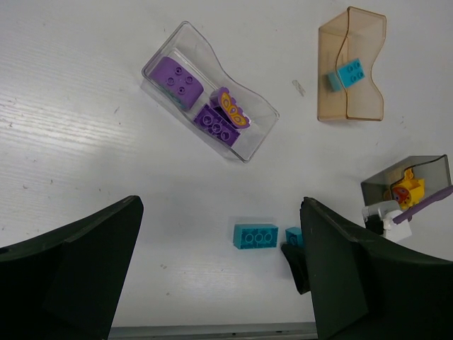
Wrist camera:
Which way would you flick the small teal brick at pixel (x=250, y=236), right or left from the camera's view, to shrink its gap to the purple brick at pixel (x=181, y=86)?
left

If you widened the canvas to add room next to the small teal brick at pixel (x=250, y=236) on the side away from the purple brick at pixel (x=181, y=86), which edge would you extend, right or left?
right

